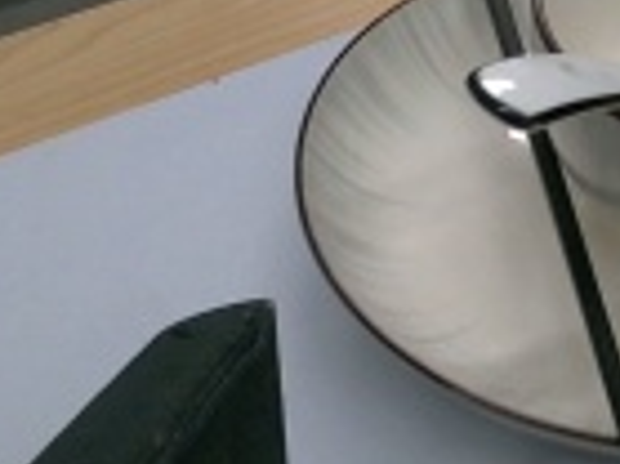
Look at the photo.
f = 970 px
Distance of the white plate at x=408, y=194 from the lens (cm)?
26.1 centimeters
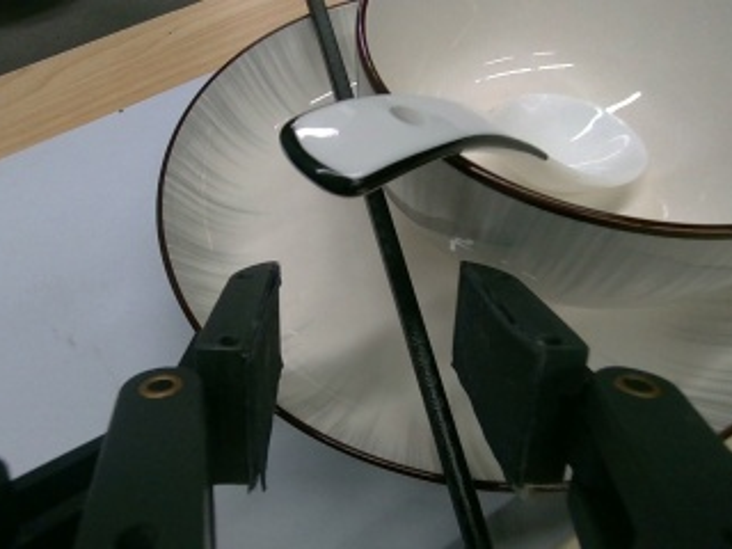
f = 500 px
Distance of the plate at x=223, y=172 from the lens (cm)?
16.1 centimeters
